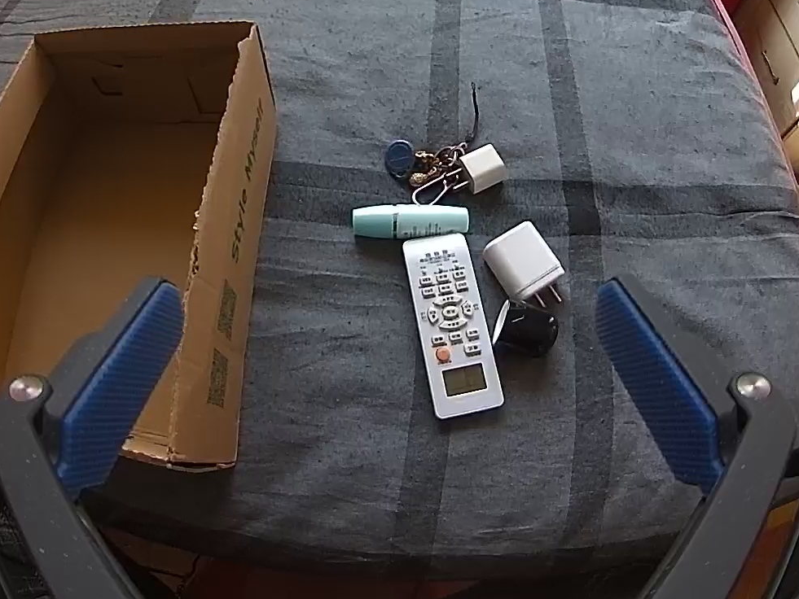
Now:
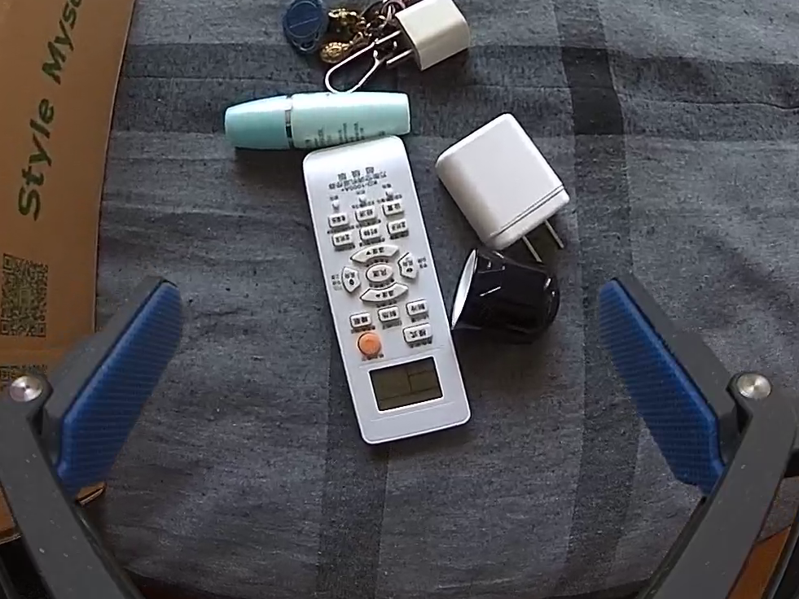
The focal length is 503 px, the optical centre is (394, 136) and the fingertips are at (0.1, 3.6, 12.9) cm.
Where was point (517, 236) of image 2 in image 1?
[532, 293]
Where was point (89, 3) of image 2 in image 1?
[262, 130]
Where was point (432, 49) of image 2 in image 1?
[482, 180]
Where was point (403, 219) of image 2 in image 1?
[465, 281]
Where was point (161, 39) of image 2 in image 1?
[298, 159]
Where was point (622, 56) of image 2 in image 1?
[603, 186]
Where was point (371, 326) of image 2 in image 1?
[444, 343]
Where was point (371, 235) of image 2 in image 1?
[445, 289]
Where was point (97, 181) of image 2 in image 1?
[255, 250]
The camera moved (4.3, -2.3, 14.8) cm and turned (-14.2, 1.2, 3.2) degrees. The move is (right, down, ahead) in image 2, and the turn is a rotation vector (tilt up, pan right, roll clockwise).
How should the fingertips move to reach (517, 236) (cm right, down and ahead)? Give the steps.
Match in image 1: (532, 293)
Lens distortion: too large to triangulate
Depth ≈ 20.7 cm
Right of the camera ≈ 5.3 cm
Down from the camera ≈ 4.3 cm
Offset = (right, down, depth) - fingertips = (5.3, 4.3, 20.7) - (0.1, 3.6, 12.9) = (5.2, 0.7, 7.8) cm
Would the fingertips close on that exact spot? no
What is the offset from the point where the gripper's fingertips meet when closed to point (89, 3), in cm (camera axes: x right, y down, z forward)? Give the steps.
Match in image 1: (262, 130)
Lens distortion: too large to triangulate
Depth ≈ 21.6 cm
Right of the camera ≈ -15.6 cm
Down from the camera ≈ -6.8 cm
Offset = (right, down, depth) - fingertips = (-15.6, -6.8, 21.6) - (0.1, 3.6, 12.9) = (-15.7, -10.4, 8.7) cm
Would the fingertips close on that exact spot? no
